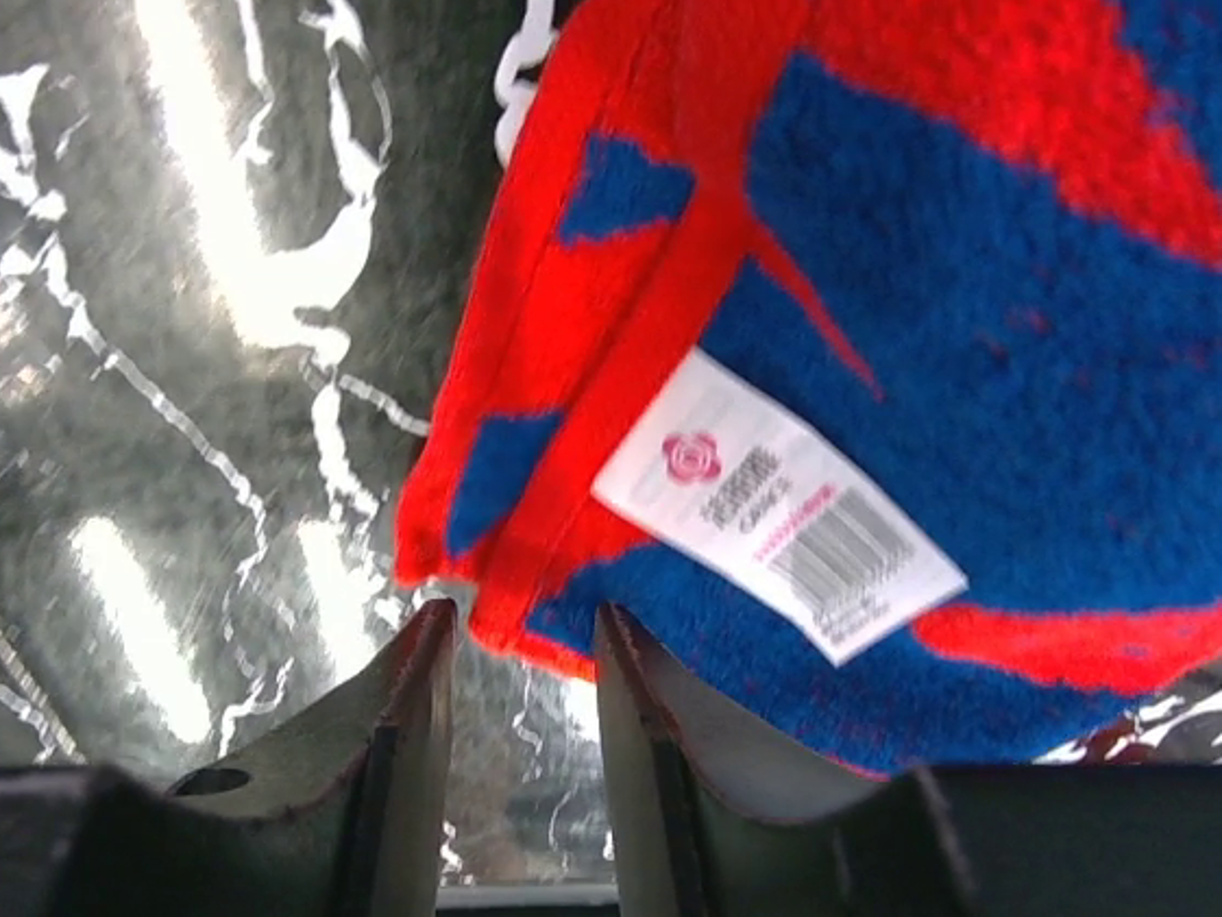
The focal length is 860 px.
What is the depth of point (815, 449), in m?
0.12
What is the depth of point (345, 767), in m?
0.08
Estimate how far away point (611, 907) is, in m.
0.26
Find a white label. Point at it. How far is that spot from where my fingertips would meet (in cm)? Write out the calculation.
Where the fingertips would meet: pixel (523, 624), depth ≈ 14.9 cm
White label: pixel (776, 504), depth ≈ 12.9 cm
Ahead = object depth - fingertip depth = 12.9 - 14.9 = -2.0 cm
Right of the fingertips ≈ 3.8 cm
Down from the fingertips ≈ -2.1 cm
Straight-line distance = √(ahead² + right² + down²) = √((-2.0)² + 3.8² + (-2.1)²) = 4.8 cm
